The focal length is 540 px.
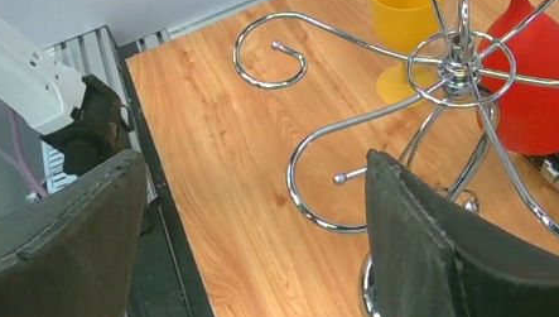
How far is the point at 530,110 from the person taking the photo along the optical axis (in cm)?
39.0

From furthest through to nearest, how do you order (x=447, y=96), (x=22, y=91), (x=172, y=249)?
(x=172, y=249), (x=22, y=91), (x=447, y=96)

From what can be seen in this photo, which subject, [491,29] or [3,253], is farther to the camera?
[491,29]

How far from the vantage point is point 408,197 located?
0.11m

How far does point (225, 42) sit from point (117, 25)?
20.8 cm

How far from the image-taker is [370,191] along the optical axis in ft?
0.44

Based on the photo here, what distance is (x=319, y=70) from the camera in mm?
743

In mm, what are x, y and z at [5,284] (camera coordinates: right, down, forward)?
(-37, 17, 74)

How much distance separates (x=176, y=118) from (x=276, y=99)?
0.14 m

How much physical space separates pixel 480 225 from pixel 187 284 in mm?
537

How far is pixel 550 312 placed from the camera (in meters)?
0.05

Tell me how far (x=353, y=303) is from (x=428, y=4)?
1.100ft

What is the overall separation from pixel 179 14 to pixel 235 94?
0.838 feet

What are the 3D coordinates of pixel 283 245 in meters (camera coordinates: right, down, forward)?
(0.004, 0.093, 0.606)

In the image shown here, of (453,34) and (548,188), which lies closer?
(453,34)

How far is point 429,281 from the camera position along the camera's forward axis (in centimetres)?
8.4

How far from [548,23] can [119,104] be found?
0.46 meters

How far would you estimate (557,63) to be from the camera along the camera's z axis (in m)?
0.37

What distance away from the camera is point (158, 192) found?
2.217 ft

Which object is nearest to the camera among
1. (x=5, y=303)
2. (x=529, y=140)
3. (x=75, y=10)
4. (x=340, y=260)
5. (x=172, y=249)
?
(x=5, y=303)

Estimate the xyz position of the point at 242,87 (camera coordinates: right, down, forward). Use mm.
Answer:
(-51, -99, 749)

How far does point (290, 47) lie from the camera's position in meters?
0.78

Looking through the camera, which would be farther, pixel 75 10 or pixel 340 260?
pixel 75 10
